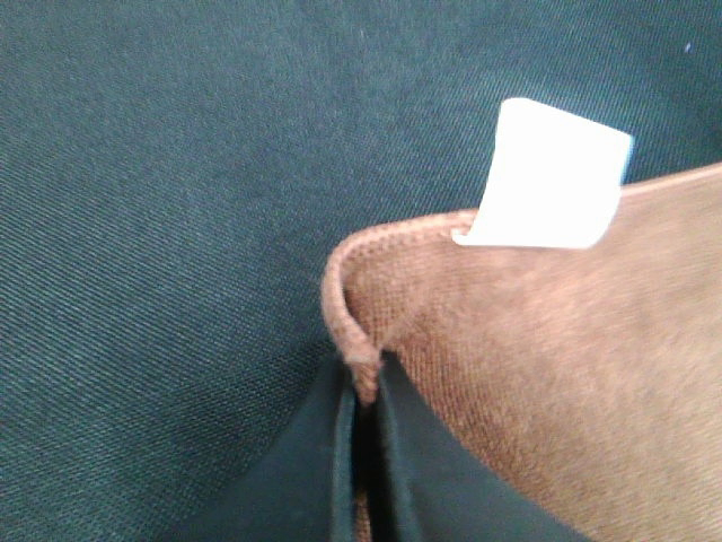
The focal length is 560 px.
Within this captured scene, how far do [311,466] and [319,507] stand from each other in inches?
0.40

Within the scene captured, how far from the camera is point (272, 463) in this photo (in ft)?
0.25

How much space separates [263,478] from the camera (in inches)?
2.84

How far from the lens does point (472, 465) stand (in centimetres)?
7.6

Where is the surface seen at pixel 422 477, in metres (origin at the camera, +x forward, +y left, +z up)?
(0.073, -0.008, -0.030)

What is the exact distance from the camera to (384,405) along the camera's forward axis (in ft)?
0.30

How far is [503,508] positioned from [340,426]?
0.096 feet

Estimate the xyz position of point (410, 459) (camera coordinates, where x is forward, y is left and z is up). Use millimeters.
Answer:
(77, -7, -29)

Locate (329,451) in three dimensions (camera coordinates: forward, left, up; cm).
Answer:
(7.9, 0.4, -2.9)

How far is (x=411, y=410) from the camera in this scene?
9.1 cm

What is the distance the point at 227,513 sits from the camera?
0.209 ft

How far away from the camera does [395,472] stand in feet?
0.24

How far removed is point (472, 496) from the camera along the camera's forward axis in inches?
2.67

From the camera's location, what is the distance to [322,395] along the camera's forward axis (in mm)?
96
